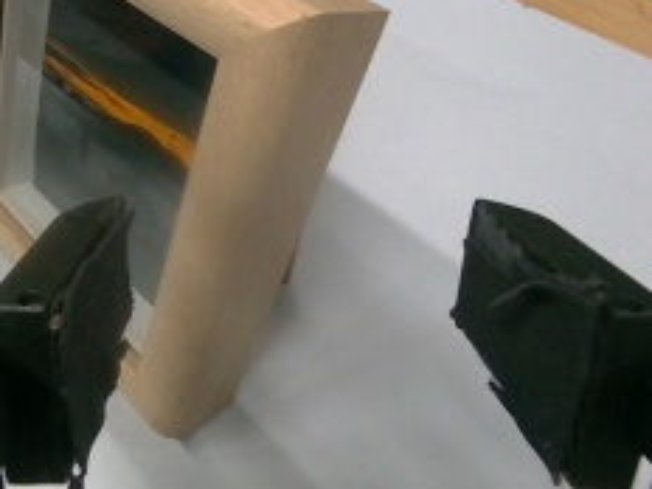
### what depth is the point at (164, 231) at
151 millimetres

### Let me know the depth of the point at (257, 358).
193 millimetres

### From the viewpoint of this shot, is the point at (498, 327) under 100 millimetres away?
yes

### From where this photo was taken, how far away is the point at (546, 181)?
252 millimetres

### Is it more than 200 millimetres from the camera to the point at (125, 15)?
no

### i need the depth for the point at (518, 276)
82 millimetres

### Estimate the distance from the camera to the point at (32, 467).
69 millimetres

